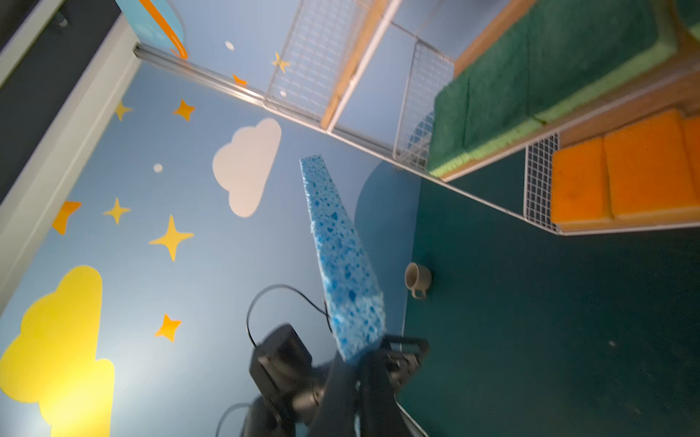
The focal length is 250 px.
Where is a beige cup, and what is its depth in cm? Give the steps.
Position in the image: (419, 278)
Endpoints: (404, 277), (430, 285)
Span in the image = sqrt((430 - 404)^2 + (285 - 277)^2) = 27 px
Actual span: about 7.2 cm
Distance = focal length * actual span / span in the image = 250 * 7.2 / 27 = 66.7 cm
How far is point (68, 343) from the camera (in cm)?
56.4
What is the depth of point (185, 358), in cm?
62.6
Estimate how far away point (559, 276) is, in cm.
38.6
